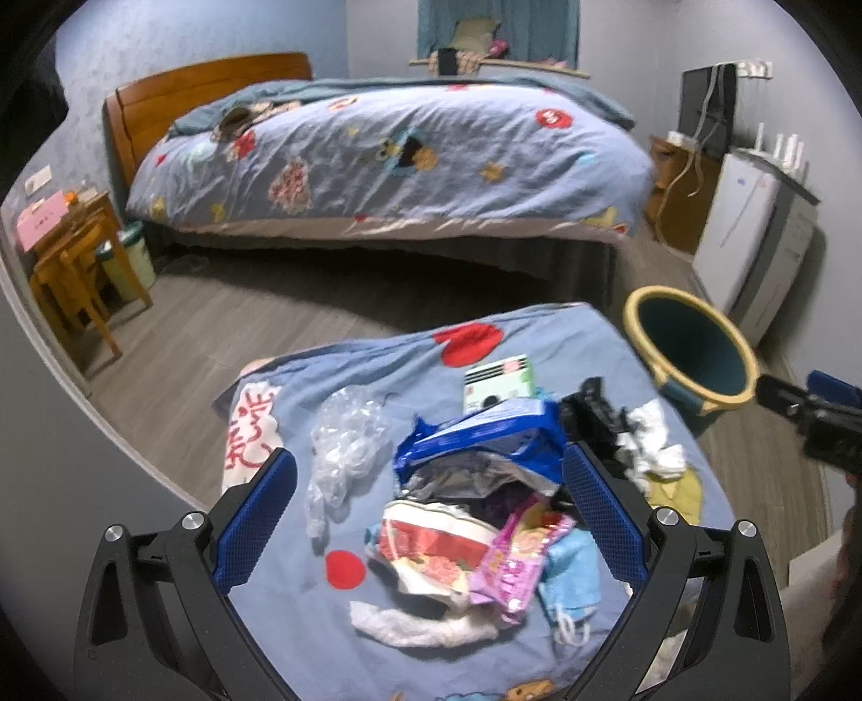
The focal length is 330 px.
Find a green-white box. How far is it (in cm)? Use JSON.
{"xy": [499, 378], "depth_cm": 33.5}
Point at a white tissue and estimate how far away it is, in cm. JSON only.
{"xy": [652, 448], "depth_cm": 28.0}
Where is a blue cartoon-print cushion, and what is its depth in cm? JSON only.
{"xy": [377, 367], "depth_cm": 37.4}
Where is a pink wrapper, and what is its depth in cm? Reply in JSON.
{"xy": [518, 561], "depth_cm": 20.4}
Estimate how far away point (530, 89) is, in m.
0.556
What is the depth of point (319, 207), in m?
0.726
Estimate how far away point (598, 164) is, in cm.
43.2
